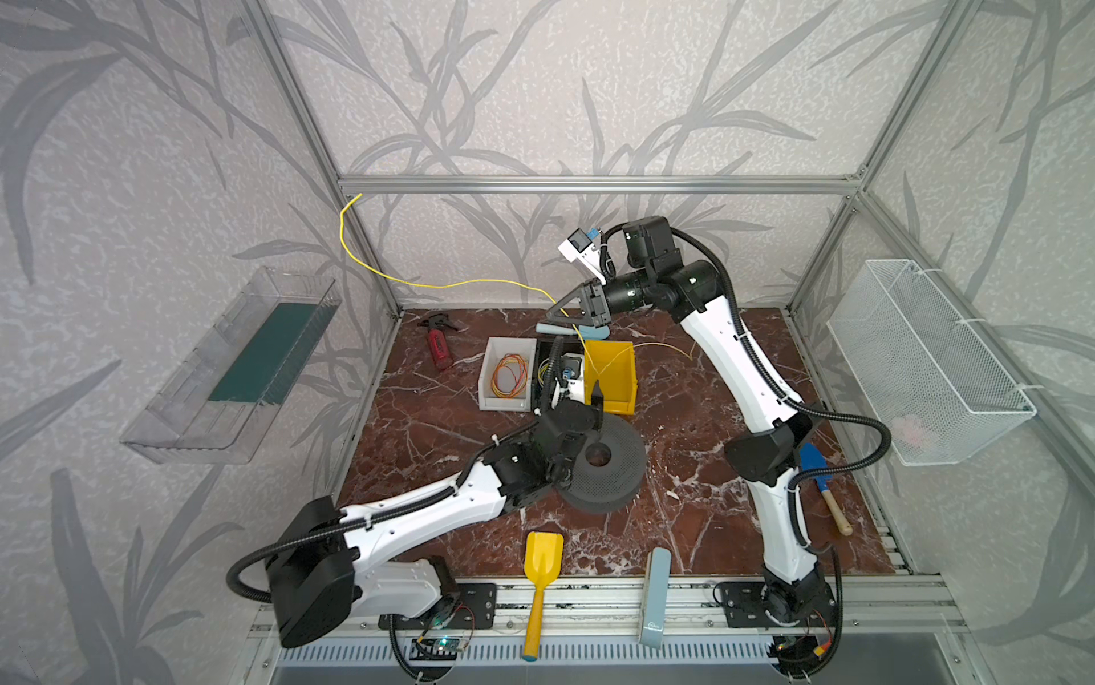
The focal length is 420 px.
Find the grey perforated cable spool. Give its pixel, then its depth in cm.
(623, 474), 84.7 cm
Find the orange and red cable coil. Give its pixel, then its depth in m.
(509, 379), 1.013 m
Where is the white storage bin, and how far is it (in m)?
(507, 374), 1.015 m
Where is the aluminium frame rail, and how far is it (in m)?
(840, 186), 0.969 m
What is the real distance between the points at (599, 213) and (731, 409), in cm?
58.5
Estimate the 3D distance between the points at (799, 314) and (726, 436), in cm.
53.0
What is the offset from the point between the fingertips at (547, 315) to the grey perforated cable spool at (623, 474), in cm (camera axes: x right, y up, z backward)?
14.3, -30.9, -16.6
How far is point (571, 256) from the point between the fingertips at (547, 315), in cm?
10.5
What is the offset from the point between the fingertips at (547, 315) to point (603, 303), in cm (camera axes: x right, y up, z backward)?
8.8, 1.4, 6.1
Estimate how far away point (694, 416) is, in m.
1.01
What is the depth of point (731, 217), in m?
1.07
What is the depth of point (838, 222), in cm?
103.4
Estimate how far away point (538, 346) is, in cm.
104.7
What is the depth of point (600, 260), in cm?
63.5
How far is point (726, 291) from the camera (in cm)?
57.0
